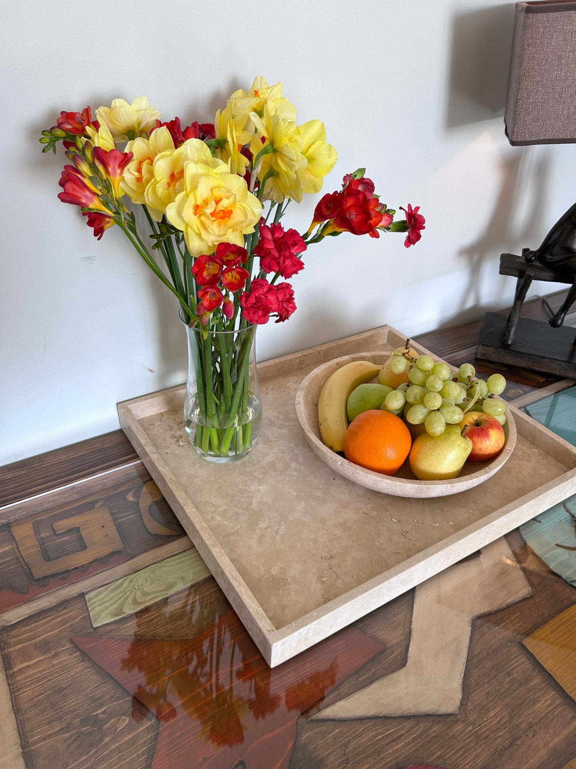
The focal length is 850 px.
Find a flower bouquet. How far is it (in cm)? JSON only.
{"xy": [218, 228], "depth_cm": 79.0}
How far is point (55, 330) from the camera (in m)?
0.975
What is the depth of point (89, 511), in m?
0.959
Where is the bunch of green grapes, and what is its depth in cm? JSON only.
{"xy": [441, 394], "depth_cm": 95.1}
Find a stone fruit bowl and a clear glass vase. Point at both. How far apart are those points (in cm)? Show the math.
Stone fruit bowl: pixel (405, 472), depth: about 98.5 cm
Clear glass vase: pixel (223, 393), depth: about 94.4 cm
Difference across the image: about 22.8 cm
Depth difference = 98.5 - 94.4 = 4.1 cm
Distance = sqrt(difference across the image^2 + depth difference^2) = sqrt(22.8^2 + 4.1^2) = 23.2 cm
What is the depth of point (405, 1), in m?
1.016
